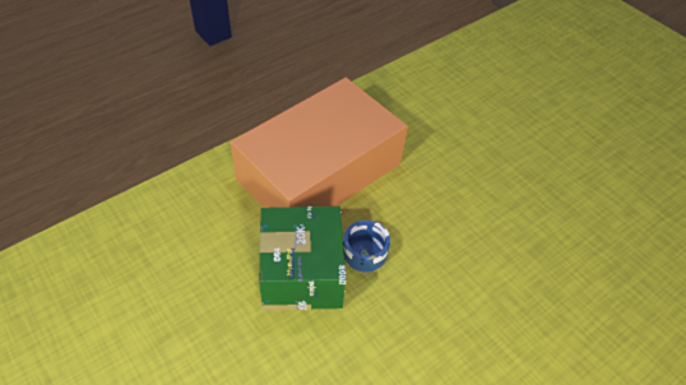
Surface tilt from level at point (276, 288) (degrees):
90
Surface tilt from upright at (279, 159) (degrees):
90
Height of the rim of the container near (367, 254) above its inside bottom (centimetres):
2.4
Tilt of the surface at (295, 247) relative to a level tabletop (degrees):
0
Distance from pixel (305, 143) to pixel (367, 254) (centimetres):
14.4
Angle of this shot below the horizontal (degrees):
51
